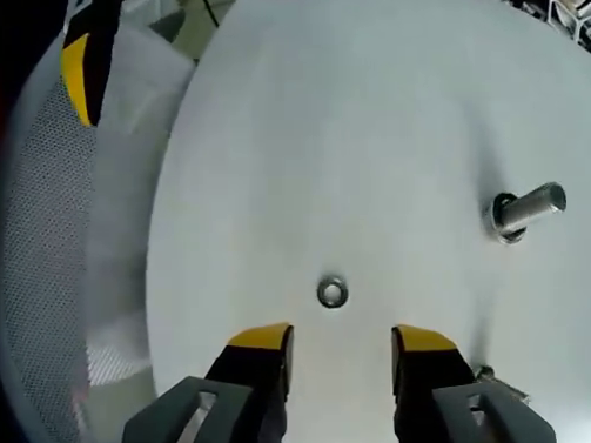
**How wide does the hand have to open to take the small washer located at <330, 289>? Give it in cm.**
approximately 2.0 cm

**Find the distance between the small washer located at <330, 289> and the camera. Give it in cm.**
approximately 15.5 cm

